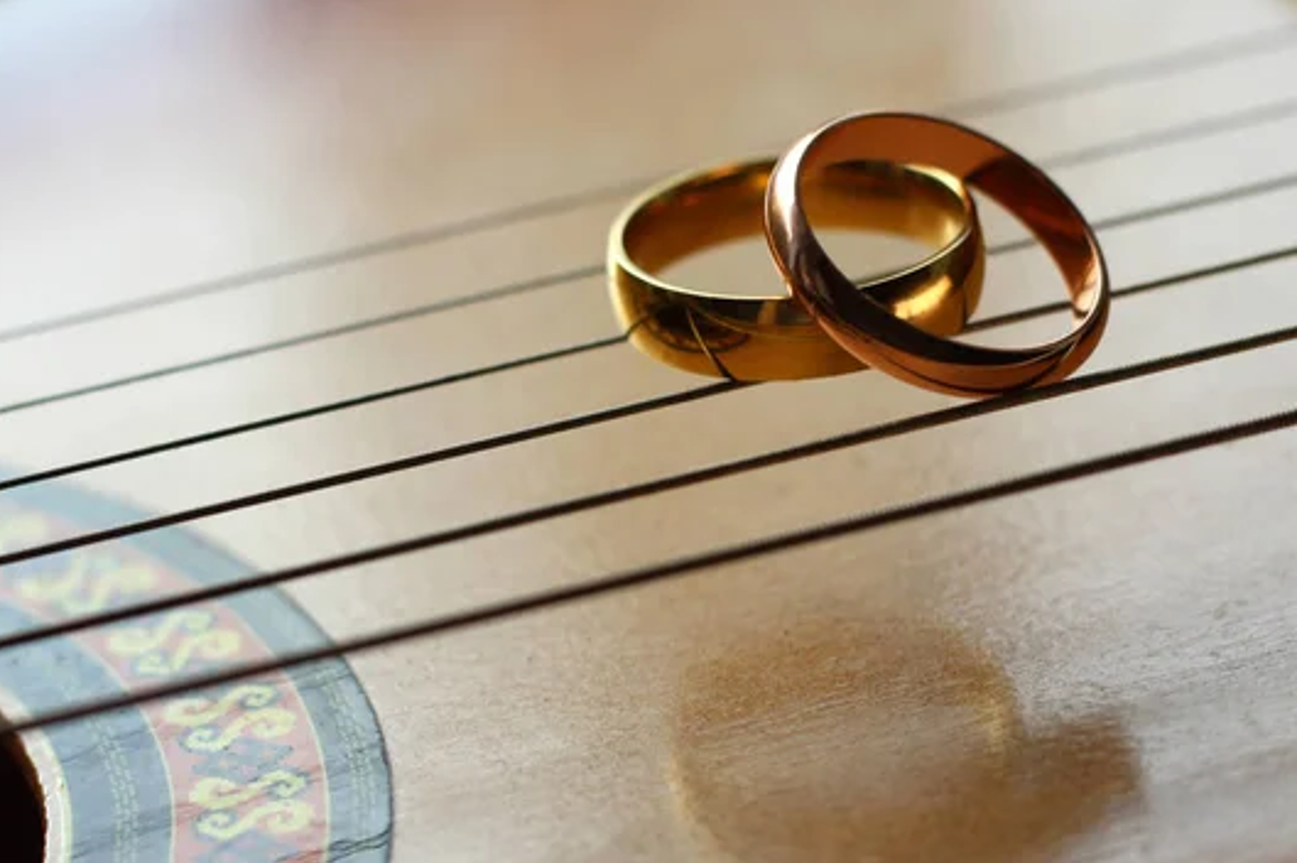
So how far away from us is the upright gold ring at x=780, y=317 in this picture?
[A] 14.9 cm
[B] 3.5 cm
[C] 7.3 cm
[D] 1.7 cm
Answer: A
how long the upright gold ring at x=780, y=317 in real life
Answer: 2.1 cm
